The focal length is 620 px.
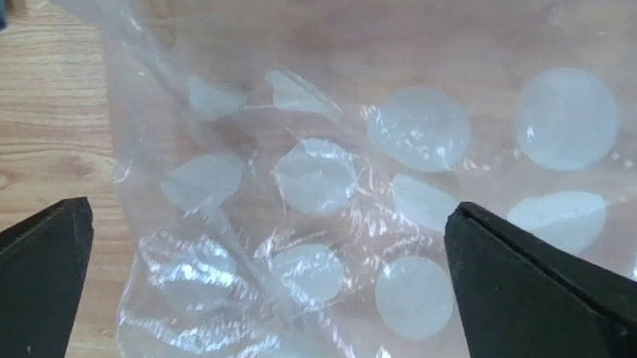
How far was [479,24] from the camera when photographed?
0.19 metres

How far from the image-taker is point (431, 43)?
0.646 feet

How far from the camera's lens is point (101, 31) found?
7.79 inches

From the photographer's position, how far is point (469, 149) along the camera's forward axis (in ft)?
0.71

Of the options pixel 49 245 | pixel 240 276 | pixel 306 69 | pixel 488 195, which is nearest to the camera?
pixel 49 245

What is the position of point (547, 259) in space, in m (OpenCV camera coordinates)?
(0.038, 0.013, 0.107)

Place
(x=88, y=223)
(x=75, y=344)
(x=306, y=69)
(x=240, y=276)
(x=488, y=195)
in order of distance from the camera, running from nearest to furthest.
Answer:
(x=88, y=223) → (x=306, y=69) → (x=488, y=195) → (x=240, y=276) → (x=75, y=344)

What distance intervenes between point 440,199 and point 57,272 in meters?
0.14

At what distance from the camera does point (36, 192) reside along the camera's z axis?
23.2cm

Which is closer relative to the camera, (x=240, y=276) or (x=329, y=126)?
(x=329, y=126)

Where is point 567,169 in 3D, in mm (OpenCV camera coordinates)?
(85, -4, 219)

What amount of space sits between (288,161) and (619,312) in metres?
0.15

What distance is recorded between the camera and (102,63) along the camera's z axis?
20.4cm

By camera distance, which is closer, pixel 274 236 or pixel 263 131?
pixel 263 131

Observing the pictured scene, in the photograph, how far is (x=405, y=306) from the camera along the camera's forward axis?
25.3 centimetres

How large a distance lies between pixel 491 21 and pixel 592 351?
0.13 m

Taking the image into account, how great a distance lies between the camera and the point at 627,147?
0.701 feet

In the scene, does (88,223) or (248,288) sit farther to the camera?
(248,288)

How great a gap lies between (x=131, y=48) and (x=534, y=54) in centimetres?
13.1

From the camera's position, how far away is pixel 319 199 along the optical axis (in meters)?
0.23

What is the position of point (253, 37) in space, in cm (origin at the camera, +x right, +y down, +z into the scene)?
(-2.1, -4.6, 19.7)
